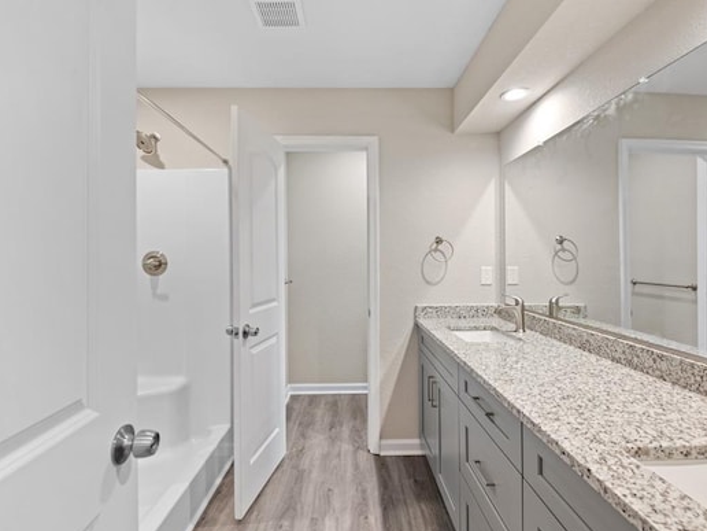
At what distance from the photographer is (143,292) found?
2.53 metres

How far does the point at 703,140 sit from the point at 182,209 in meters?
2.49

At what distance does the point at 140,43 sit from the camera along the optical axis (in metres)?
2.13

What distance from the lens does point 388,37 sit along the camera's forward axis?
213cm

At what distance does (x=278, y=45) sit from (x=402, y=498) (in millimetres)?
2520

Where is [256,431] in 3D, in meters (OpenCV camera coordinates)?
(-0.52, 0.89, 2.15)

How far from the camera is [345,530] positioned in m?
1.87

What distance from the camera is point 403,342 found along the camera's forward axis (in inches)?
107

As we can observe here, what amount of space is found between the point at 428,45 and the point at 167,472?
107 inches

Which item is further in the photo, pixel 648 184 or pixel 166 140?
pixel 166 140

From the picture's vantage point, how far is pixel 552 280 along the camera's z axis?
2.16 m

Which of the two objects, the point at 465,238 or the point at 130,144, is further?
the point at 465,238

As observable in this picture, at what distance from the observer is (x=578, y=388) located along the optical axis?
49.1 inches

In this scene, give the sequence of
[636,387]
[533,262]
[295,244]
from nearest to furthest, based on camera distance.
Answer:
[636,387], [533,262], [295,244]

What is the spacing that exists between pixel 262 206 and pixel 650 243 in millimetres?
1806

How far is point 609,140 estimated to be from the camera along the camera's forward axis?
5.46 ft

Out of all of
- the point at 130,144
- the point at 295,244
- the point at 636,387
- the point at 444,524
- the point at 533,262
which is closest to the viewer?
the point at 130,144

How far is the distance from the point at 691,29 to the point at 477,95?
106cm

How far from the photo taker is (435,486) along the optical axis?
2.28 meters

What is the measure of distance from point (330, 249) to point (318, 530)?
2478 mm

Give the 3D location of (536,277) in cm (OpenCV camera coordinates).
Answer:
(105, 7, 233)

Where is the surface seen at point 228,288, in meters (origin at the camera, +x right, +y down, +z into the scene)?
(-0.80, 0.15, 2.57)

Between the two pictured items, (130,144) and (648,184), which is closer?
(130,144)
